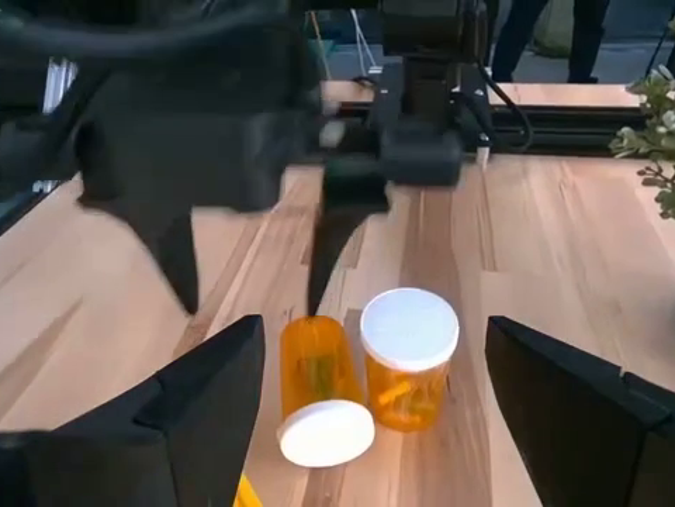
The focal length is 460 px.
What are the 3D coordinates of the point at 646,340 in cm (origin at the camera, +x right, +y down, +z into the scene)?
(18.5, 5.2, 27.1)

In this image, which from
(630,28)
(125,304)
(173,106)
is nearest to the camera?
(173,106)

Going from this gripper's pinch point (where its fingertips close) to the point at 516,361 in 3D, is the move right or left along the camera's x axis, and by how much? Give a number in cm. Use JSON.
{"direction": "right", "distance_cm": 2.4}

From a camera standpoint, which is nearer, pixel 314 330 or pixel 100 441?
pixel 100 441

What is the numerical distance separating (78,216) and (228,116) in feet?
1.17

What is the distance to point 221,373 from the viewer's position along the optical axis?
7.7 cm

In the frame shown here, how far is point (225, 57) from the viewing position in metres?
0.14

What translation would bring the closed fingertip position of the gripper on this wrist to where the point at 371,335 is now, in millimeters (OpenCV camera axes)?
(4, 18, 96)

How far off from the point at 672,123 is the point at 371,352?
0.17 meters

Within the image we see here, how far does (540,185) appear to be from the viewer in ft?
1.32

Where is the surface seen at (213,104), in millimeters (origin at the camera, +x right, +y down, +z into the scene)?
(-33, -39, 122)

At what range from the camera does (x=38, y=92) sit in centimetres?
56.3

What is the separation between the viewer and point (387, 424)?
0.24m

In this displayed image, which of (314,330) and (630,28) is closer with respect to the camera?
(314,330)

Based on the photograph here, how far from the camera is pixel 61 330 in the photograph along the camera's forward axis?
1.008 feet

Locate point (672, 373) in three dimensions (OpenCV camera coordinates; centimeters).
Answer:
(18.8, 6.7, 25.3)

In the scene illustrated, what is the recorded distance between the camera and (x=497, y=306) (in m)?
0.30

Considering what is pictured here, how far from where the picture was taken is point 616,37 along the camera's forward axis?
9.094 ft

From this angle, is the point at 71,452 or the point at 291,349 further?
the point at 291,349

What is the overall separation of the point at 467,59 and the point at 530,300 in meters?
0.23

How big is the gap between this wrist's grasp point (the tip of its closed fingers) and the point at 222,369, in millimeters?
44

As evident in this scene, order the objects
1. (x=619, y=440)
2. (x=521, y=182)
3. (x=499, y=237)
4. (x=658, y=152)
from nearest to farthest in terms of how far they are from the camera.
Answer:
(x=619, y=440) < (x=658, y=152) < (x=499, y=237) < (x=521, y=182)

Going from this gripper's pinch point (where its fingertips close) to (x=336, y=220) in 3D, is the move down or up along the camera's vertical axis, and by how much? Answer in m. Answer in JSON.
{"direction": "up", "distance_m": 0.032}

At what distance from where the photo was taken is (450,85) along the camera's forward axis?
425mm

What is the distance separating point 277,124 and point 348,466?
176 millimetres

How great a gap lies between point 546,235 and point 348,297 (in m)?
0.16

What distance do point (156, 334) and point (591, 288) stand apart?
0.29 metres
